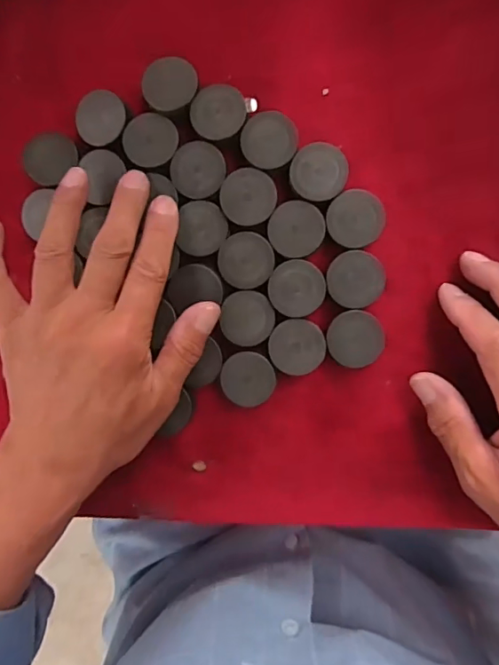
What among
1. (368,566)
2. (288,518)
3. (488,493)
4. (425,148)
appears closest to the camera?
(488,493)

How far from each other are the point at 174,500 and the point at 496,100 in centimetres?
30.8

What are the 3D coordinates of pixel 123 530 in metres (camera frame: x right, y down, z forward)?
(-0.117, 0.184, 0.475)

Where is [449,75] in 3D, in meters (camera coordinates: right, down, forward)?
(0.114, -0.146, 0.284)

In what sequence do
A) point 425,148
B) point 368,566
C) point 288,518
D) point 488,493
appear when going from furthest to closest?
point 368,566 → point 288,518 → point 425,148 → point 488,493

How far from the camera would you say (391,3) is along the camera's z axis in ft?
0.926

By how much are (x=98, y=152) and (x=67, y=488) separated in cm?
19.3

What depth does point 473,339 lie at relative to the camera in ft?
0.863

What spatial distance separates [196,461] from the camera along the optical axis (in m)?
0.321

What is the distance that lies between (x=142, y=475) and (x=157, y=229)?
0.153 meters

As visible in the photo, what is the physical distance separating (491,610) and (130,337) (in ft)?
1.278

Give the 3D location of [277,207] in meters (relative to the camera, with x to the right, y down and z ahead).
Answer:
(0.016, -0.073, 0.292)

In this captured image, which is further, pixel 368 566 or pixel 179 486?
pixel 368 566

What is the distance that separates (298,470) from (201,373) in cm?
8.4

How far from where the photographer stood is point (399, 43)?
0.933 feet

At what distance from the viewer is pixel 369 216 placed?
0.286 meters

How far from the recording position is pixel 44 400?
26.4cm

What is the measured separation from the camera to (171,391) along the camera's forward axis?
28.7cm

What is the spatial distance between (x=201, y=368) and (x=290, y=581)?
0.163 metres

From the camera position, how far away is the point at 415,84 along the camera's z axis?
0.286m

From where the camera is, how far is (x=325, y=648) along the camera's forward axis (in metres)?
0.305

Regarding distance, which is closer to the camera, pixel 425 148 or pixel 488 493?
pixel 488 493
